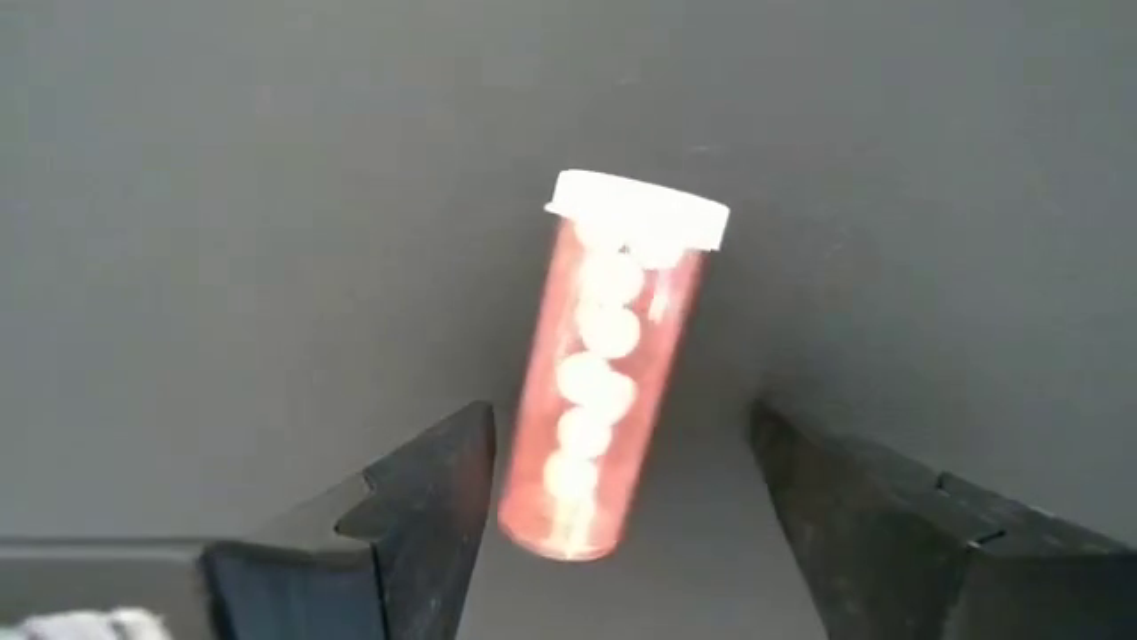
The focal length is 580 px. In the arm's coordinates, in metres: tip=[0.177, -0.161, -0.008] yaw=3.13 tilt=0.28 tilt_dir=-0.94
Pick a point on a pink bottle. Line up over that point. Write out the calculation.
Pink bottle: pixel (604, 372)
Going straight down, the gripper lands at: (626, 419)
Gap right in the picture ≈ -0.002 m
Gap up in the picture ≈ 0.013 m
Picture right, in the arm's axes = (cos(yaw), sin(yaw)) = (cos(3.13), sin(3.13)) = (-1.000, 0.012)
Picture up, in the arm's axes = (-sin(yaw), cos(yaw)) = (-0.012, -1.000)
Move = gap right * picture right + gap up * picture up = -0.002 * (-1.000, 0.012) + 0.013 * (-0.012, -1.000) = (0.002, -0.013) m
New position = tip + move = (0.177, -0.161) + (0.002, -0.013) = (0.179, -0.174) m
Length of the move = sqrt(0.002^2 + (-0.013)^2) = 0.013 m
Lined up to begin with (within 0.02 m)? 0.013 < 0.02, so yes
